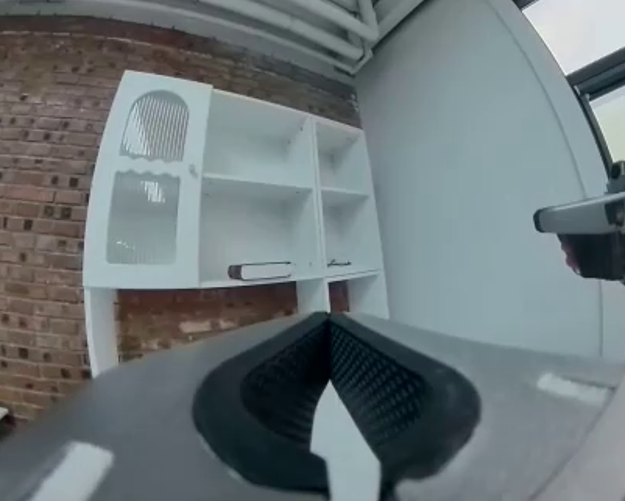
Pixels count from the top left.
How far does the camera sit from the spot at pixel (265,72), in millimetres?
1082 millimetres.

So which is further, the spot at pixel (254,92) or the spot at pixel (122,184)?
The spot at pixel (254,92).

What's the distance from my viewpoint to the spot at pixel (225,69), in millimetres?
960 millimetres.

Distance from camera: which is greater, the spot at pixel (356,227) or the spot at pixel (261,184)?
The spot at pixel (356,227).

Find out if the book at (259,272) is farther than 400 millimetres from the camera
Yes.

Along the viewing direction, how far away is the spot at pixel (328,200), in millimetres?
1015 millimetres.

